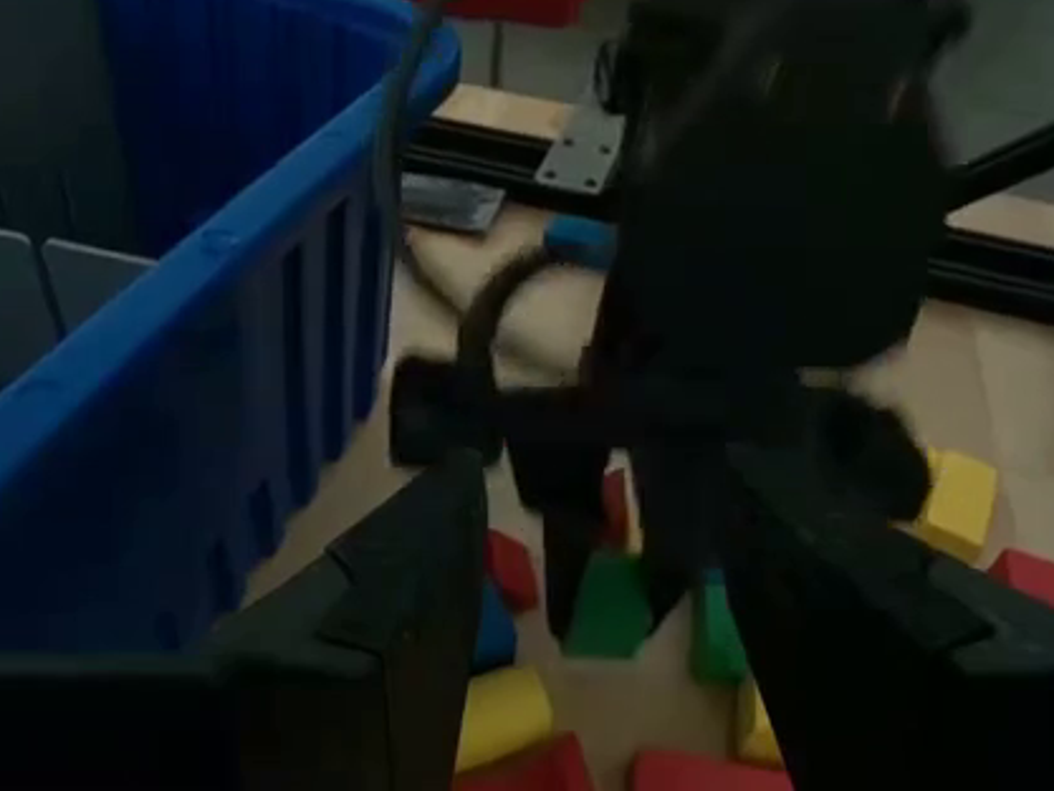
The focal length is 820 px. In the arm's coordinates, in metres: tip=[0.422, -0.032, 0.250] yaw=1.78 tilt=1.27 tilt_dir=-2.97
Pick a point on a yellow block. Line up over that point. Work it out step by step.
Yellow block: at (509, 706)
Spot straight below the gripper: below the image
Offset right in the image: about 0.007 m
Offset up in the image: about 0.086 m
Image right, in the arm's axes = (cos(yaw), sin(yaw)) = (cos(1.78), sin(1.78)) = (-0.208, 0.978)
Image up, in the arm's axes = (-sin(yaw), cos(yaw)) = (-0.978, -0.208)
Move = offset right * image right + offset up * image up = 0.007 * (-0.208, 0.978) + 0.086 * (-0.978, -0.208) = (-0.086, -0.011) m
Target = tip + move = (0.422, -0.032) + (-0.086, -0.011) = (0.336, -0.043) m
Length of the move = sqrt((-0.086)^2 + (-0.011)^2) = 0.087 m
Lined up before the move (within 0.02 m)? 0.087 >= 0.02, so no
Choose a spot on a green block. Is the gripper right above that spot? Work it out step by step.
Green block: at (610, 627)
Spot straight below the gripper: below the image
Offset right in the image: about 0.042 m
Offset up in the image: about 0.102 m
Image right, in the arm's axes = (cos(yaw), sin(yaw)) = (cos(1.78), sin(1.78)) = (-0.208, 0.978)
Image up, in the arm's axes = (-sin(yaw), cos(yaw)) = (-0.978, -0.208)
Move = offset right * image right + offset up * image up = 0.042 * (-0.208, 0.978) + 0.102 * (-0.978, -0.208) = (-0.108, 0.020) m
Target = tip + move = (0.422, -0.032) + (-0.108, 0.020) = (0.314, -0.012) m
Length of the move = sqrt((-0.108)^2 + 0.020^2) = 0.110 m
Lined up (within 0.02 m)? 0.110 >= 0.02, so no
